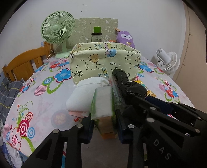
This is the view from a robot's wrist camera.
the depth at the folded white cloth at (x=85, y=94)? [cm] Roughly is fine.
14 cm.

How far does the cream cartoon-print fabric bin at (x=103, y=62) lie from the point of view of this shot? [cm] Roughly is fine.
About 19 cm from the camera.

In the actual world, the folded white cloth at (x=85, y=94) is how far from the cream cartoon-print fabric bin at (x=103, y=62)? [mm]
About 101 mm.

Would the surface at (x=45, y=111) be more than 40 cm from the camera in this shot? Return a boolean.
False

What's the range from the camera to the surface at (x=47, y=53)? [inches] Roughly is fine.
19 in or so.

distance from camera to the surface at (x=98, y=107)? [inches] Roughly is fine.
Looks like 3 in.

